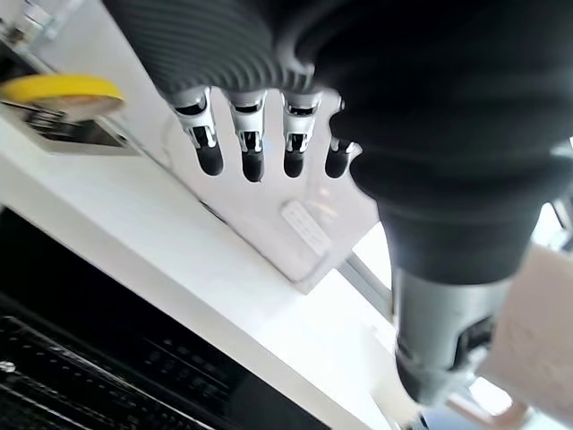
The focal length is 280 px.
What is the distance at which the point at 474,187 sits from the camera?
4.4 centimetres

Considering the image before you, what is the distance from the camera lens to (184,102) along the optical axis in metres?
0.107

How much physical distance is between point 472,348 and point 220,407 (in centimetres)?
42.7

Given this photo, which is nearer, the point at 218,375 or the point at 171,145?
the point at 218,375

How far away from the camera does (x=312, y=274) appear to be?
0.954 meters

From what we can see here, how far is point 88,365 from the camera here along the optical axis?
13.59 inches

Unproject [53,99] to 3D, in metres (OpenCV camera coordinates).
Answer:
(-0.323, -0.179, 0.375)

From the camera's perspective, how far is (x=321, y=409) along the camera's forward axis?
39.9 cm

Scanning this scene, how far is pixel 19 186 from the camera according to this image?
0.255 m

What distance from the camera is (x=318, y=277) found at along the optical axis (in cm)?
96.2

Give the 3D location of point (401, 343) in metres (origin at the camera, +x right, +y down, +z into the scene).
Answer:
(0.030, 0.031, 0.077)

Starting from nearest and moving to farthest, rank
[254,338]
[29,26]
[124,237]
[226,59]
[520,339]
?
[226,59] → [520,339] → [124,237] → [254,338] → [29,26]

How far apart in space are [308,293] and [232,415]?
1.909ft

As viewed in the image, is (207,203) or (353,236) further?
(353,236)

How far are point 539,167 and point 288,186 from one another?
826 millimetres

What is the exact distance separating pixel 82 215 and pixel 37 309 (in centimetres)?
13.6

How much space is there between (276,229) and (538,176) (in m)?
0.848

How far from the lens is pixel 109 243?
28.6 centimetres

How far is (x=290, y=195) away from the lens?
866 millimetres

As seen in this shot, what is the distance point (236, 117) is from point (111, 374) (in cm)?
38.1

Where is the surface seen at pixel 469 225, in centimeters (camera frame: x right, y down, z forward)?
(3.0, -0.1, 4.7)

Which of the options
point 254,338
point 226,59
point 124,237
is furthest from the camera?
point 254,338

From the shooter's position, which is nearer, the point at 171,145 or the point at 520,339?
the point at 520,339
